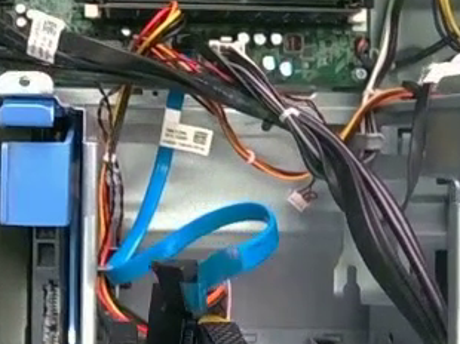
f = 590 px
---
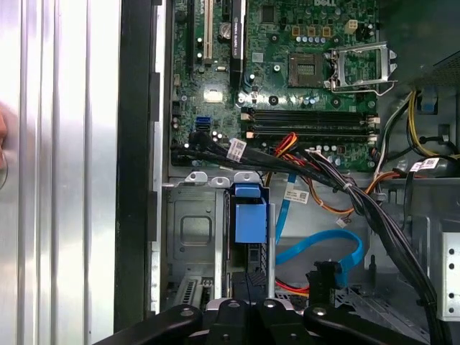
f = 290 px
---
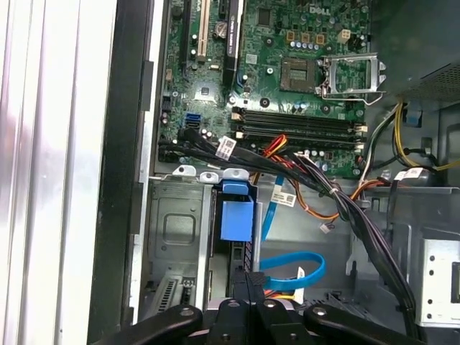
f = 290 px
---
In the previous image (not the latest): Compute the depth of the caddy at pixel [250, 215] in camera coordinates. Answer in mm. 195
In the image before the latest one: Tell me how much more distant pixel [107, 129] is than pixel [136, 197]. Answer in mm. 176
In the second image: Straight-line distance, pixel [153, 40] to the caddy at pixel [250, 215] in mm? 131
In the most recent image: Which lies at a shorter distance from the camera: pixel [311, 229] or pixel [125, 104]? pixel [125, 104]
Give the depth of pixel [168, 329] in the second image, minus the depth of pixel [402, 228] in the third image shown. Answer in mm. -177
